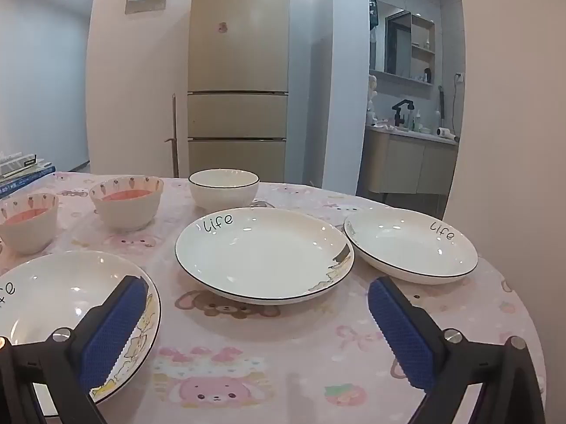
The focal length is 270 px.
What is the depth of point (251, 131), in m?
1.359
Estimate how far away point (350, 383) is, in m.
0.158
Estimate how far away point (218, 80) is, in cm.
125.5
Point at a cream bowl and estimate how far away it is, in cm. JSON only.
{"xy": [214, 190], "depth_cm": 38.8}
